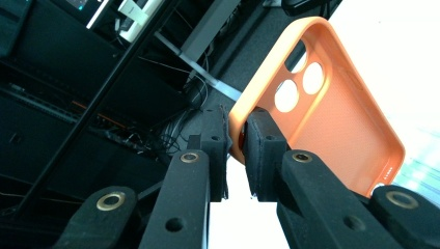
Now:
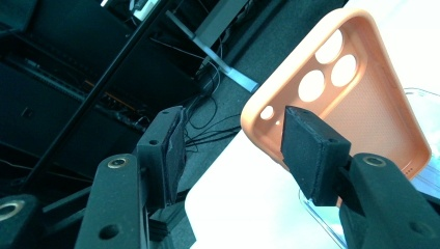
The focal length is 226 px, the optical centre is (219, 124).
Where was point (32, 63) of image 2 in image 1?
[17, 87]
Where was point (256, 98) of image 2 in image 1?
moved
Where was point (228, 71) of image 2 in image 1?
[215, 83]
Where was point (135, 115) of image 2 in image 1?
[125, 133]
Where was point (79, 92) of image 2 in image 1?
[66, 114]
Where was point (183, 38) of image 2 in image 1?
[169, 55]
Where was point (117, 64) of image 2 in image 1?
[109, 86]
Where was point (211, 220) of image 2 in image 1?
[218, 232]
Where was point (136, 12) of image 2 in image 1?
[122, 33]
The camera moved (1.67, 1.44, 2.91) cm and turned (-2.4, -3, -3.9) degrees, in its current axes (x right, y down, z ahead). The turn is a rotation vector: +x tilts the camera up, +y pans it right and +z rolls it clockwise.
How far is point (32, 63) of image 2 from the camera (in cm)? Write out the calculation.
In image 1: (17, 87)
Lens distortion: small
Corrected for the turn = (17, 87) rotated by (2.4, 3, 3.9) degrees = (39, 66)
Parallax in x = 39 - 32 = 7 px, too small to triangulate
Depth by eye: about 130.1 cm
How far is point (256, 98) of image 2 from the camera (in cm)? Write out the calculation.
In image 1: it moved, so can't triangulate
Depth by eye: about 10.3 cm
